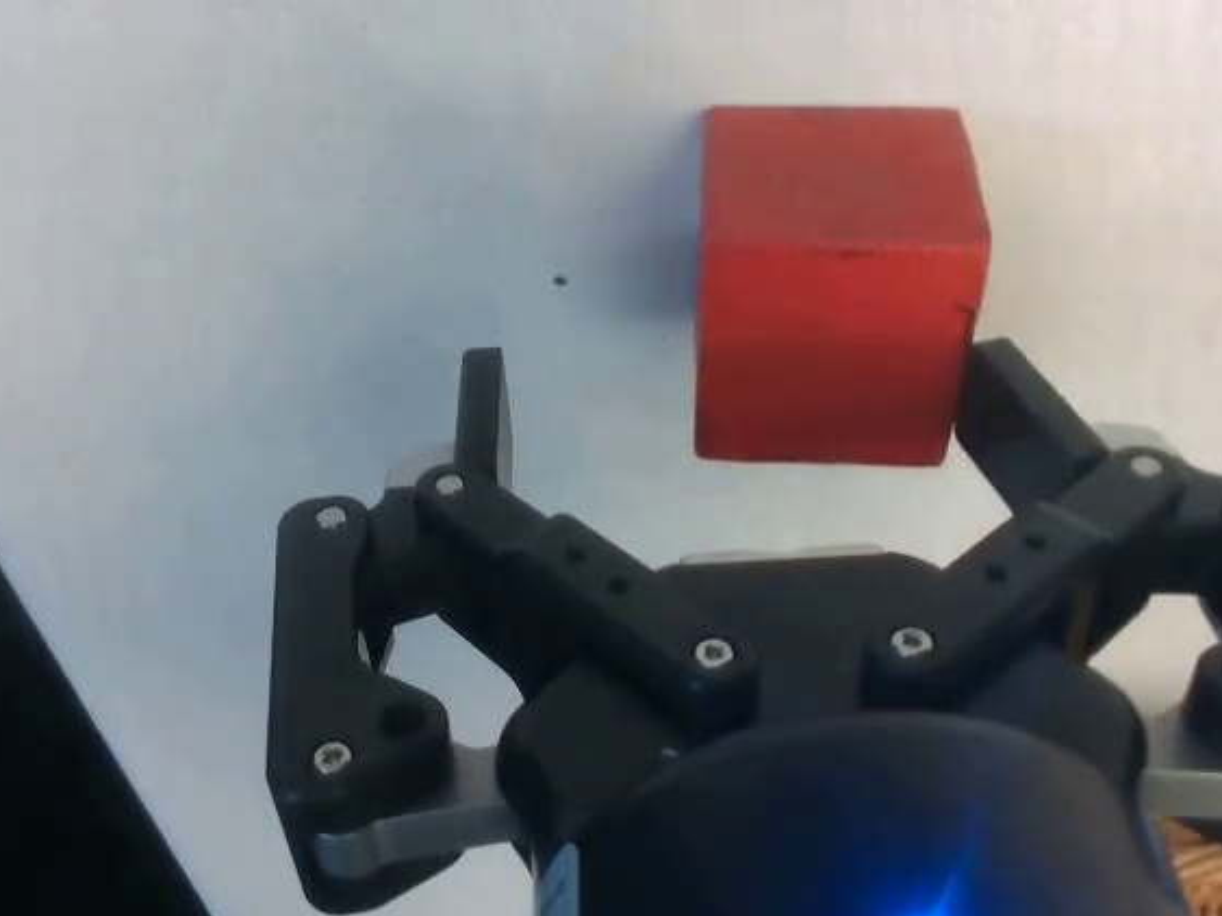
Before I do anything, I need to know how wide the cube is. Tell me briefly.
Close to 0.044 m.
